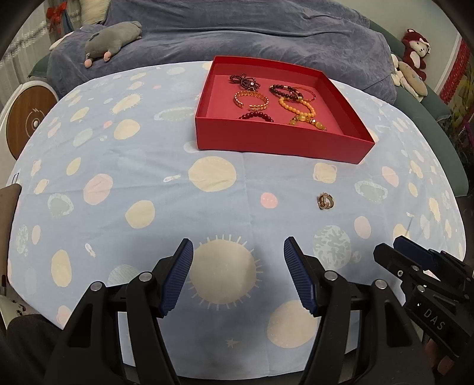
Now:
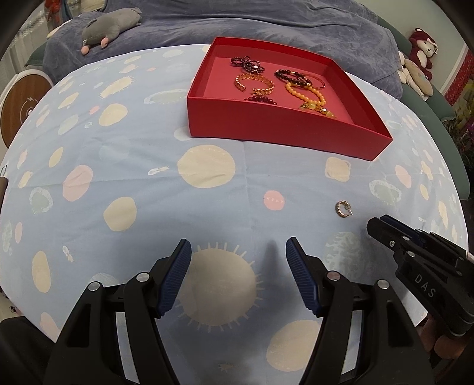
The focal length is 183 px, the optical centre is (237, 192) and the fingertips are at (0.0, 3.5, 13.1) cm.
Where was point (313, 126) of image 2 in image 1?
[303, 137]
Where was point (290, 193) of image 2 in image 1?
[283, 194]
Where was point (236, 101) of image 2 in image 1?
[236, 120]
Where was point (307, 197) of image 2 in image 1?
[297, 197]
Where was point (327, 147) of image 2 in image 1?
[316, 154]
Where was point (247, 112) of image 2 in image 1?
[246, 128]
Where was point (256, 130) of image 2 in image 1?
[254, 143]
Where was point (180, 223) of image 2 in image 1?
[191, 220]
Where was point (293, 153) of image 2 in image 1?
[285, 161]
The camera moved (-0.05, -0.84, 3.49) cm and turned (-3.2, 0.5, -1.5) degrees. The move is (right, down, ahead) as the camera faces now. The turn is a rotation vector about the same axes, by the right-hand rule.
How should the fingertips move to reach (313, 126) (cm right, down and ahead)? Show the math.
Same point in image 1: (303, 137)
Lens distortion: too large to triangulate
Depth ~ 16.0 cm
Right of the camera ~ 7.5 cm
Down from the camera ~ -6.5 cm
From the fingertips = (right, down, depth) - fingertips = (7.5, -6.5, 16.0) - (0.0, 3.5, 13.1) = (7.5, -10.0, 2.9) cm
Between the fingers? no
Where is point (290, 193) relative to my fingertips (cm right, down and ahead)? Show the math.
Same point in image 1: (283, 194)
Lens distortion: small
Without the rotation = (283, 194) rotated by (3.2, -0.5, 1.5) degrees = (281, 185)
Shift in x = 281 - 290 = -9 px, too small to triangulate
Depth ~ 16.4 cm
Right of the camera ~ 4.9 cm
Down from the camera ~ 0.1 cm
From the fingertips = (right, down, depth) - fingertips = (4.9, 0.1, 16.4) - (0.0, 3.5, 13.1) = (4.9, -3.4, 3.3) cm
Between the fingers? no
